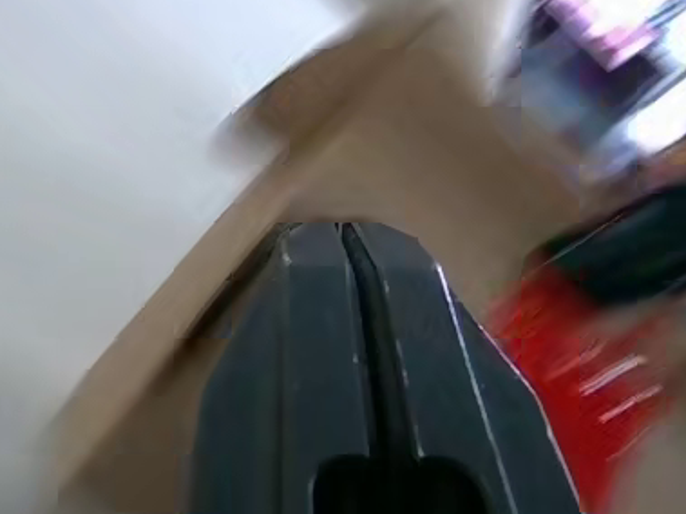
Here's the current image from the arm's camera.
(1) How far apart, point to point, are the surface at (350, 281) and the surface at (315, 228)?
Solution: 1.6 cm.
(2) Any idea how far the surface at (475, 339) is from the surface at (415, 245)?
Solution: 1.6 cm.
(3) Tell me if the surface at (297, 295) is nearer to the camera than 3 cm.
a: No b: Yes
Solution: a
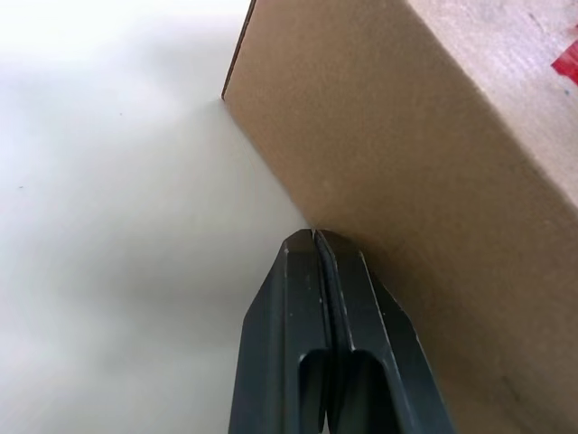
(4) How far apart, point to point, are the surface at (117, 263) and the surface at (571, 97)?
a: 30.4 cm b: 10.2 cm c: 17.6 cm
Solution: b
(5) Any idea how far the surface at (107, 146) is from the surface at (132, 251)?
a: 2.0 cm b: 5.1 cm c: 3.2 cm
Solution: c
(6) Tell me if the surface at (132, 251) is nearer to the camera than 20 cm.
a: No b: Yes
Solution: b
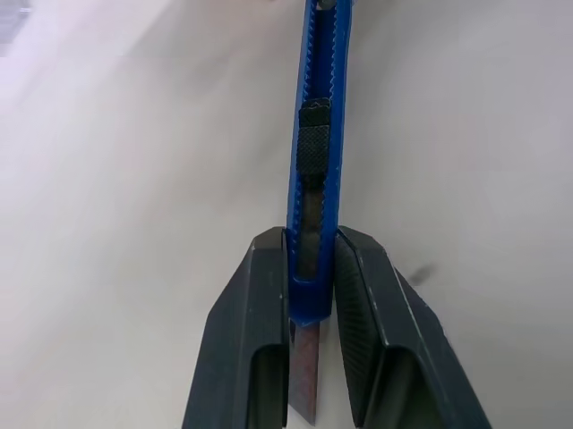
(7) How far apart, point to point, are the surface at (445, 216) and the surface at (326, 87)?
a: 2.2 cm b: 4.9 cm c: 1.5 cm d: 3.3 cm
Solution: b
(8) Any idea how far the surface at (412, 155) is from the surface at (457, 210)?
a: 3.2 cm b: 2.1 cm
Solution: b
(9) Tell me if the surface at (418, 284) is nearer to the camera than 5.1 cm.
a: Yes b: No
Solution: b
